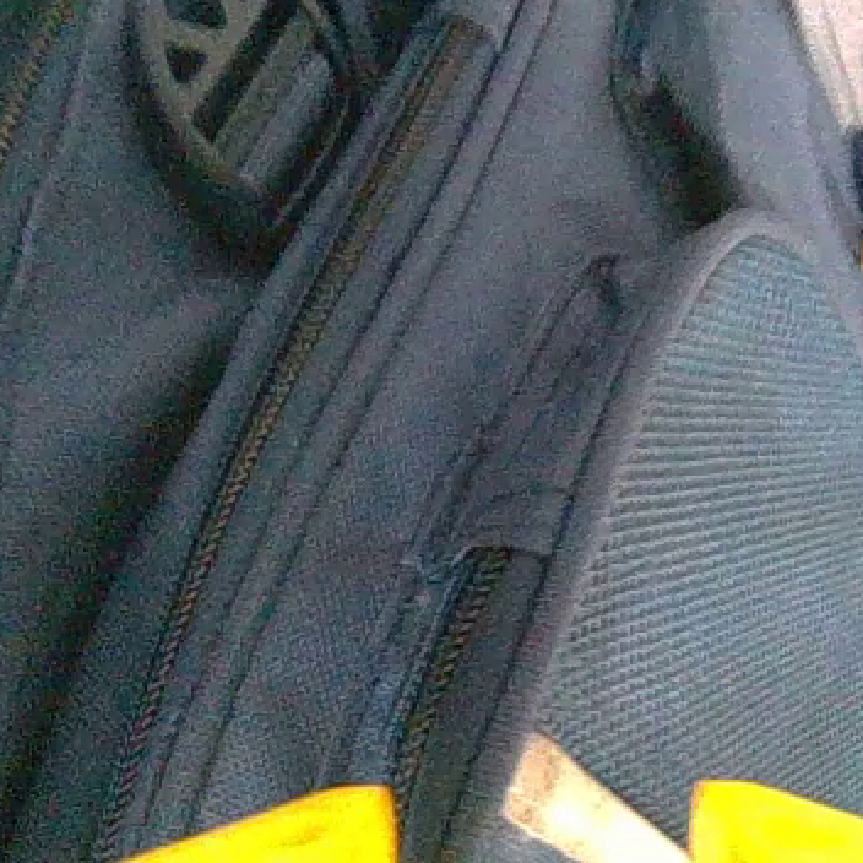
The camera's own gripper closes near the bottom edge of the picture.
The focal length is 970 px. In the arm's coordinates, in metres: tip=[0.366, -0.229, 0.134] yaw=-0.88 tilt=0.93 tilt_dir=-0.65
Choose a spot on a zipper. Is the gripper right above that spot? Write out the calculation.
Zipper: at (427, 96)
Where the gripper would land: (424, 785)
Error right in the image ≈ 0.043 m
Error up in the image ≈ 0.075 m
Image right, in the arm's axes = (cos(yaw), sin(yaw)) = (cos(-0.88), sin(-0.88)) = (0.637, -0.771)
Image up, in the arm's axes = (-sin(yaw), cos(yaw)) = (0.771, 0.637)
Move = error right × image right + error up × image up = 0.043 × (0.637, -0.771) + 0.075 × (0.771, 0.637) = (0.085, 0.015) m
Goal = tip + move = (0.366, -0.229) + (0.085, 0.015) = (0.451, -0.214) m
Distance to move = √(0.085² + 0.015²) = 0.086 m
Lined up (within 0.02 m)? 0.086 ≥ 0.02, so no
